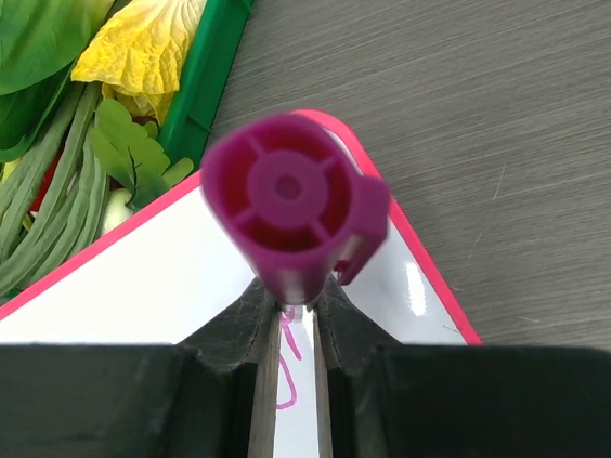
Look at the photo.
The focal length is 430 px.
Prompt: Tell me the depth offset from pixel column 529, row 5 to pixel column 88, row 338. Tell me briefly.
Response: I'd say -0.114 meters.

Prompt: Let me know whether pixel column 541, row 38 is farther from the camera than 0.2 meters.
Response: Yes

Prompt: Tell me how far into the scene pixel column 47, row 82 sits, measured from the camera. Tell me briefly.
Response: The camera is 0.307 meters from pixel column 47, row 82.

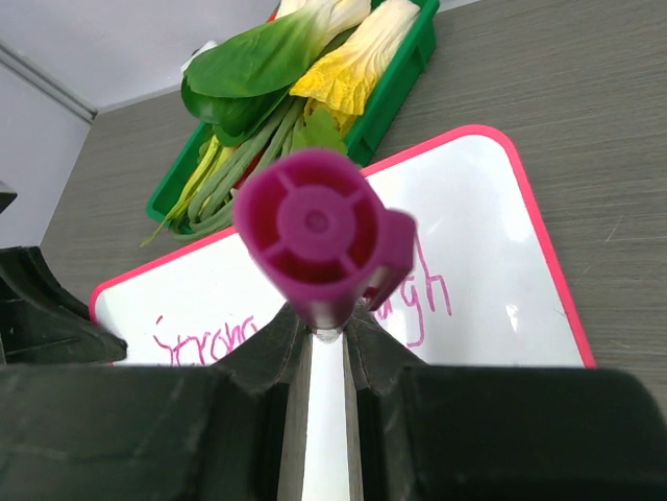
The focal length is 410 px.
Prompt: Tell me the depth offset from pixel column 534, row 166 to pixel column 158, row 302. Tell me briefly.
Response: I'd say -0.063 meters.

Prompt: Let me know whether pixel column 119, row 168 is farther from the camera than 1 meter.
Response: No

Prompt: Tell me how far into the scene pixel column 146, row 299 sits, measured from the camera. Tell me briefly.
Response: The camera is 0.320 meters from pixel column 146, row 299.

